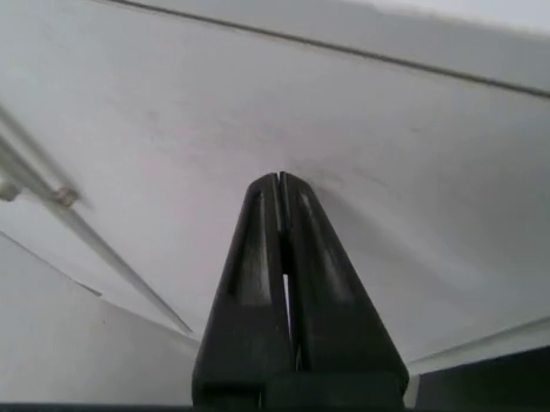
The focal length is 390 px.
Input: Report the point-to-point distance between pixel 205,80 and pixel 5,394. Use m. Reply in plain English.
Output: Somewhere around 1.027 metres.
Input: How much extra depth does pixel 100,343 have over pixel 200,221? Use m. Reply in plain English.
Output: About 0.663 metres.
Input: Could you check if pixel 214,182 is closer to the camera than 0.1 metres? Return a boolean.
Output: False
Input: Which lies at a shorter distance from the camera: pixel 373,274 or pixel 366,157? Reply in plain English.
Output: Pixel 366,157 is nearer.
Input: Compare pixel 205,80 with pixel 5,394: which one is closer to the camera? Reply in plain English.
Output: Pixel 205,80 is closer.
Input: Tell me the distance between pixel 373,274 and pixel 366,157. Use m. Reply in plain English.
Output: Approximately 0.083 metres.
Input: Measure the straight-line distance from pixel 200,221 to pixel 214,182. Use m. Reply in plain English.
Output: Close to 0.049 metres.
